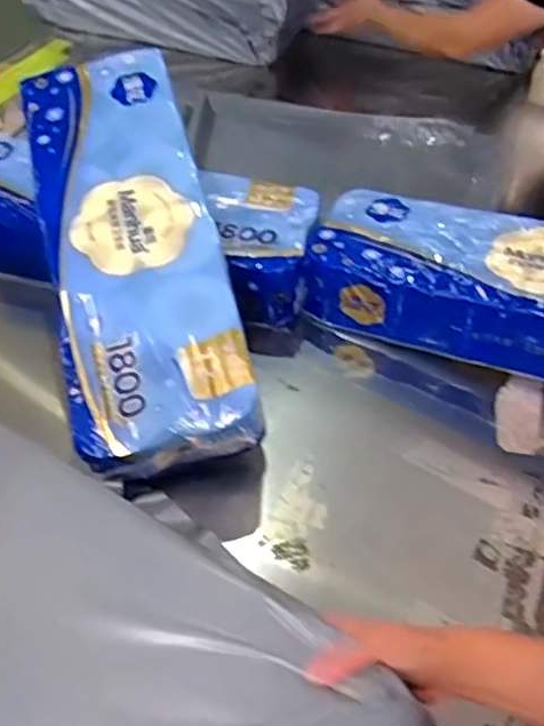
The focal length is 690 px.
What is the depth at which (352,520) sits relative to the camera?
2.713 feet

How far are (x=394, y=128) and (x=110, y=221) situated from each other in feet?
2.56

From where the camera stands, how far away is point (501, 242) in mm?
975

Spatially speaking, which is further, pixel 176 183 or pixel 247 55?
pixel 247 55

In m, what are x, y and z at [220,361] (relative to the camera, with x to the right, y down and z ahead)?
(-0.058, -0.001, 0.781)

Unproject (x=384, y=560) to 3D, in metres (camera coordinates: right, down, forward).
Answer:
(0.130, 0.228, 0.790)

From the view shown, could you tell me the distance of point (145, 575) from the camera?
478 millimetres

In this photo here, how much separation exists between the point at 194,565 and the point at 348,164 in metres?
1.12

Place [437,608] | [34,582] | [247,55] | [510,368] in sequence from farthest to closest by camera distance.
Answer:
[247,55]
[510,368]
[437,608]
[34,582]

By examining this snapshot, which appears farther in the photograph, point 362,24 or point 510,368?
point 362,24

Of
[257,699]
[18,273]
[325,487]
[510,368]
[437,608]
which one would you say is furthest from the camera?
[18,273]

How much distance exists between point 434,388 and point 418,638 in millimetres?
586

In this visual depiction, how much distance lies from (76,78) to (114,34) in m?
0.77

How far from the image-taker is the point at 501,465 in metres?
0.89

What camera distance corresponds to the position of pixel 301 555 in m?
0.79

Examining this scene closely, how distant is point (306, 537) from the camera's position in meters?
0.80

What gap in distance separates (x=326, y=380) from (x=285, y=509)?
236 mm

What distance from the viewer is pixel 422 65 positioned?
1.60 m

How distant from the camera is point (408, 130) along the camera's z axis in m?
1.41

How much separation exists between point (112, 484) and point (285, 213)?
19.34 inches

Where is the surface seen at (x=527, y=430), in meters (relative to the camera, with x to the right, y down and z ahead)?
(0.340, 0.090, 0.917)

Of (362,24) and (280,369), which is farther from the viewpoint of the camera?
(362,24)

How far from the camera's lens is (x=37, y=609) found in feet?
1.52
